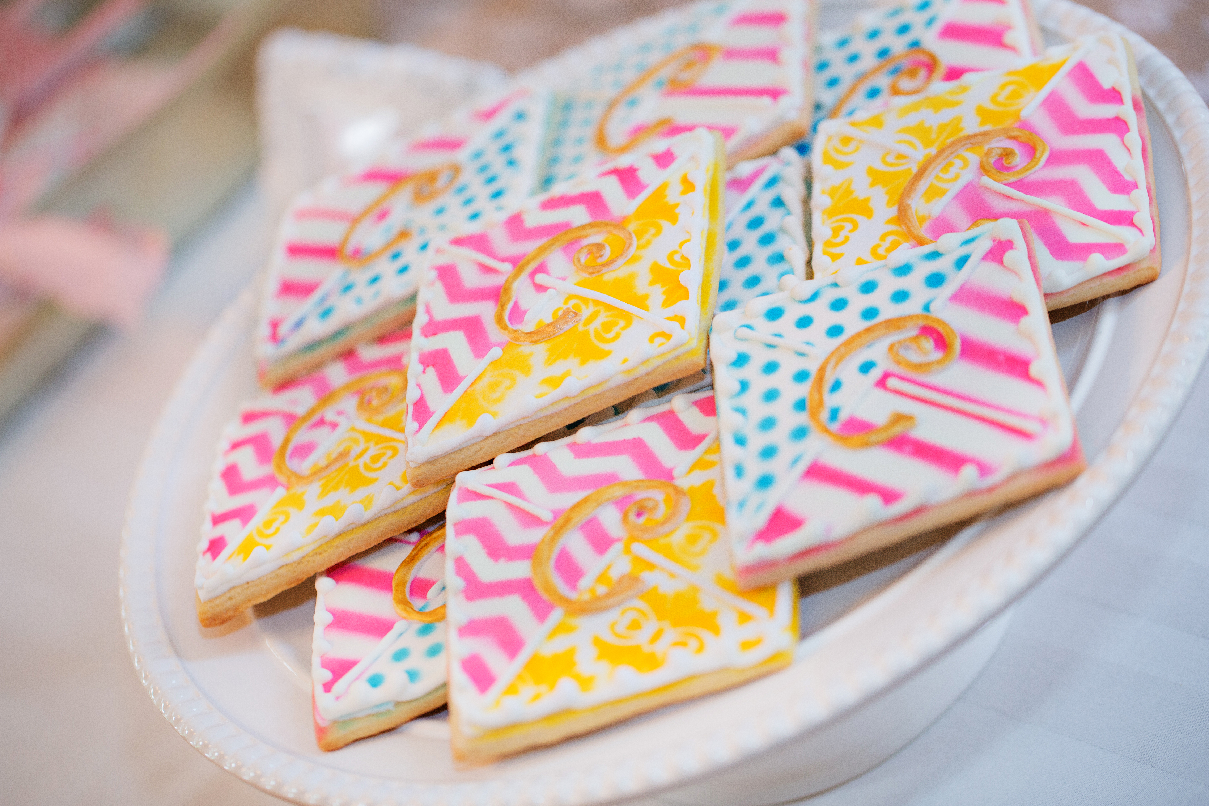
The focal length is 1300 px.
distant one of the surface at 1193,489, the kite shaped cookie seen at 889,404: The surface at 1193,489
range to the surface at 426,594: 0.250 m
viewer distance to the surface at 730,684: 0.217 m
